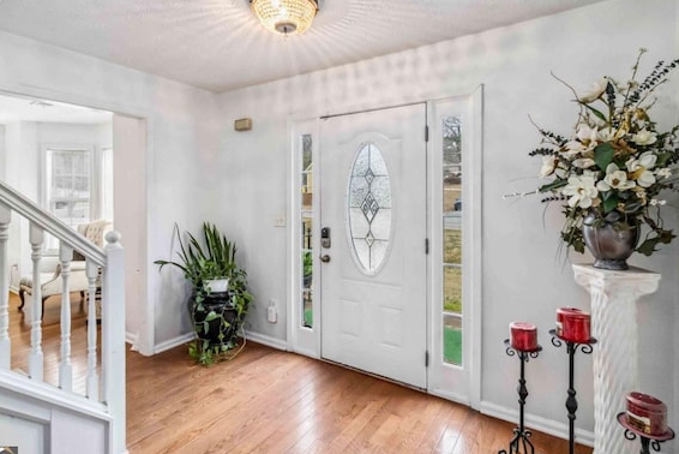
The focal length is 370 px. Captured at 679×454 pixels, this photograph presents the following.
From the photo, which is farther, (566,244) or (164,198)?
(164,198)

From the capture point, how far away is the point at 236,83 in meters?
3.31

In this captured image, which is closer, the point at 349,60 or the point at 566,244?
the point at 566,244

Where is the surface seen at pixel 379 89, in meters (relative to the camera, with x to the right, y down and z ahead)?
(0.29, -1.02, 2.72)

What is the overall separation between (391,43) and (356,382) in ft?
7.88

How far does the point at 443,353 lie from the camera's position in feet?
8.49

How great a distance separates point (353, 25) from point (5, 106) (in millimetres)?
4442

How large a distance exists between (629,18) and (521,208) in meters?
1.09

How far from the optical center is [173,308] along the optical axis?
3.39 m

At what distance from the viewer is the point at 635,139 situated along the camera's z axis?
59.9 inches

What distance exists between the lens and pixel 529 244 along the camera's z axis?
2231mm

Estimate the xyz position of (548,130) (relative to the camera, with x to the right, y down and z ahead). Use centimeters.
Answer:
(118, -55, 213)

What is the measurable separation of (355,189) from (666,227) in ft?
5.96

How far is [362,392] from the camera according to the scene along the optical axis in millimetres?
2626

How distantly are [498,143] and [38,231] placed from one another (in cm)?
247

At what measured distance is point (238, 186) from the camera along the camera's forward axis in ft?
11.6

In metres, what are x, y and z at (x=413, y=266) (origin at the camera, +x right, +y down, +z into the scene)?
(0.52, 0.27, 2.66)

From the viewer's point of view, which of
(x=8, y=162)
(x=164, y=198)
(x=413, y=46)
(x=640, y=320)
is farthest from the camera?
(x=8, y=162)

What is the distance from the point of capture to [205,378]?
276 centimetres

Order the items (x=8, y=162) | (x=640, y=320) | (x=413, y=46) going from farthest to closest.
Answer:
1. (x=8, y=162)
2. (x=413, y=46)
3. (x=640, y=320)

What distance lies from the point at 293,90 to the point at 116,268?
6.68 ft

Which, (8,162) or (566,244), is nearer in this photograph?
(566,244)

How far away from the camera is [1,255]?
150 cm
